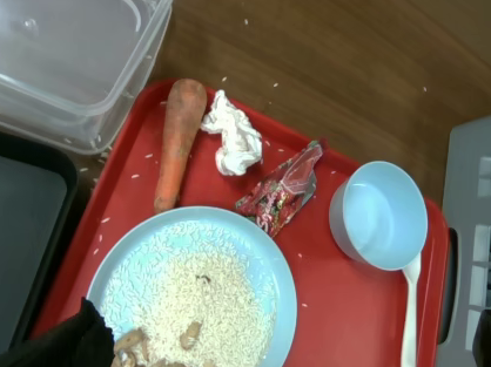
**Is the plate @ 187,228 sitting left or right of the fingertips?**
Left.

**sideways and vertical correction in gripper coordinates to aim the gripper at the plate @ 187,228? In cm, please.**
9.7 centimeters to the left, 10.9 centimeters down.

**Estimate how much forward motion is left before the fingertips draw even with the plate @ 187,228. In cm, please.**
23.0 centimeters.

